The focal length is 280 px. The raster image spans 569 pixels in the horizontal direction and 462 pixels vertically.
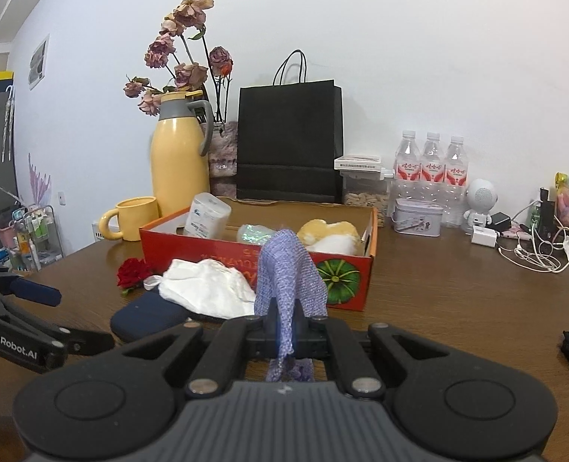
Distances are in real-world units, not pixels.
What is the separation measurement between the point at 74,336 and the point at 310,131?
0.59 metres

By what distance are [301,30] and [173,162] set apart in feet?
1.63

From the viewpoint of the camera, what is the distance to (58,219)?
138.2 centimetres

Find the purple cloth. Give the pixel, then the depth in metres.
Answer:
(287, 271), 0.119 metres

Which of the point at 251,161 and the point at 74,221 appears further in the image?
the point at 74,221

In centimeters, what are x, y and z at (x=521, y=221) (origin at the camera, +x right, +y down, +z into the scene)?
(63.8, -3.0, 54.9)

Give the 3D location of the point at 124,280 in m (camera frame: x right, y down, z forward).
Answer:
(-0.220, 0.067, 0.336)

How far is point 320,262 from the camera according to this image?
0.984 ft

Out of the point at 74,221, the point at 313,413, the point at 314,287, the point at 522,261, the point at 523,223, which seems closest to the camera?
the point at 313,413

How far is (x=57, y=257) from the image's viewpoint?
4.621 feet

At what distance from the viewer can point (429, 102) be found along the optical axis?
1.886ft

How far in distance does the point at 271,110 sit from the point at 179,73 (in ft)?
0.82

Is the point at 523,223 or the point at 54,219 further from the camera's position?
the point at 54,219

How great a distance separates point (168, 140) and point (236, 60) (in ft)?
1.21

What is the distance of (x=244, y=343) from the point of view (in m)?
0.08

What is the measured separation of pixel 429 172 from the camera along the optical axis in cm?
58.4

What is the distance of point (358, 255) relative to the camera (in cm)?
40.8

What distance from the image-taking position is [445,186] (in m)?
0.58
